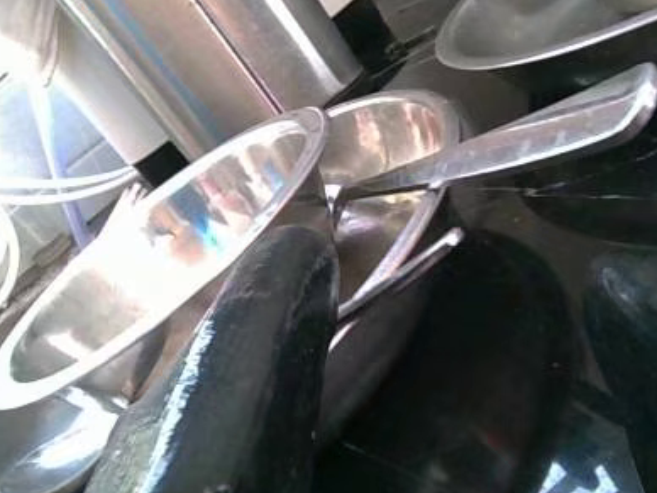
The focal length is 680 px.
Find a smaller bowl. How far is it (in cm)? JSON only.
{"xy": [83, 337], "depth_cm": 21.8}
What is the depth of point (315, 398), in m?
0.081
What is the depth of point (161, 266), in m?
0.236
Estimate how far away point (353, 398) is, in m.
0.147
